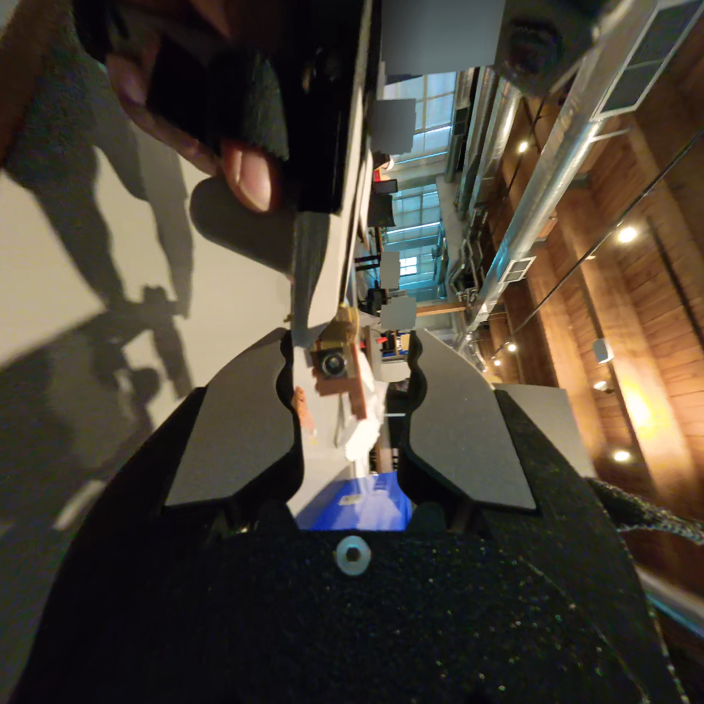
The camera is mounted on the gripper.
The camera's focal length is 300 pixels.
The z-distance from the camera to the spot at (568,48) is 108 millimetres.
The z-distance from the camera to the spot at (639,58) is 1983 millimetres.
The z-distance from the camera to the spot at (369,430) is 578 millimetres.
